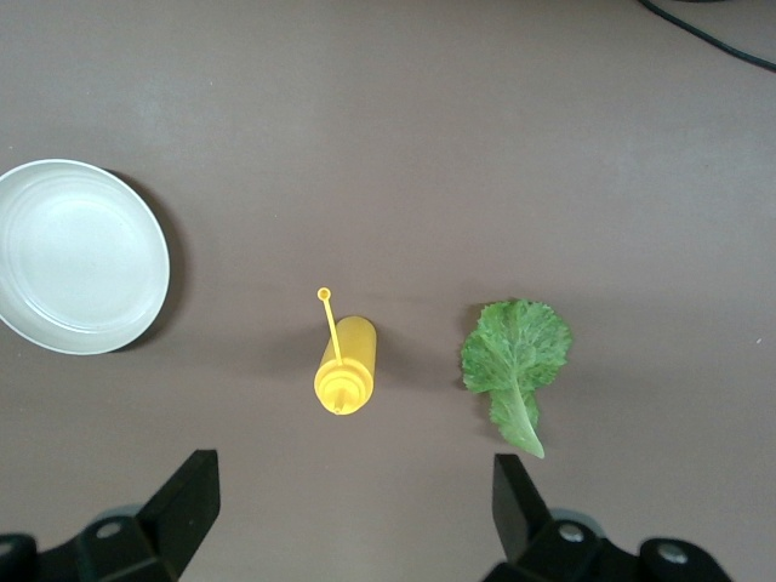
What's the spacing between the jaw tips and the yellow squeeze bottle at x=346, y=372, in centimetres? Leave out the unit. 20.8
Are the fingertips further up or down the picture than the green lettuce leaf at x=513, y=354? down
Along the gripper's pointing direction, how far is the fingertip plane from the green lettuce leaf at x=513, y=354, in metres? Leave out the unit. 0.334
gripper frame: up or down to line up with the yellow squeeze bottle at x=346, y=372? down
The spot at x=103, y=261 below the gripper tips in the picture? no
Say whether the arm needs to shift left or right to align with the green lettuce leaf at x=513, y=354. right
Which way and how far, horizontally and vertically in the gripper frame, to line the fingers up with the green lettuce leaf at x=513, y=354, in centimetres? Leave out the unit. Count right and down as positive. [14.4, 4.5]
